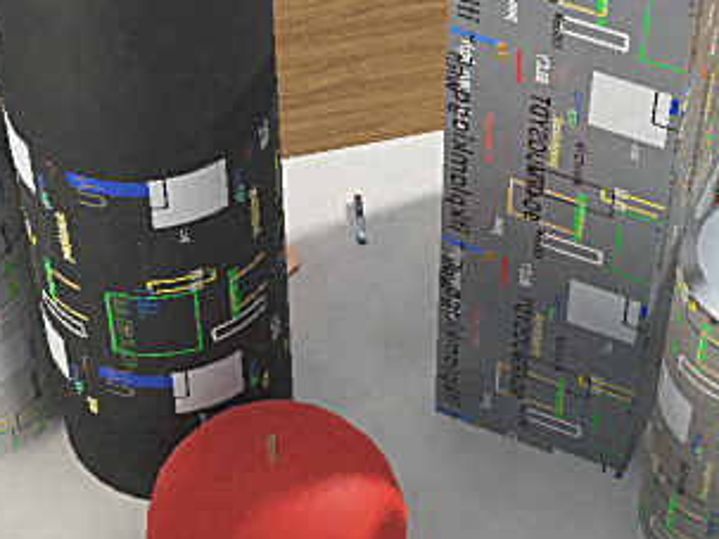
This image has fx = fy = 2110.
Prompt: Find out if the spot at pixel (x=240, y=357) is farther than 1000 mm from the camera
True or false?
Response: false

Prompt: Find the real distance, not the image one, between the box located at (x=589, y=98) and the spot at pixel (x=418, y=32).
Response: Roughly 1238 mm in a straight line.

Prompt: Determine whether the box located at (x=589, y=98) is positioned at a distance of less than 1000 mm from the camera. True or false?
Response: true

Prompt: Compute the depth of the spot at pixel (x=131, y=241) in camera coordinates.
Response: Around 584 mm.

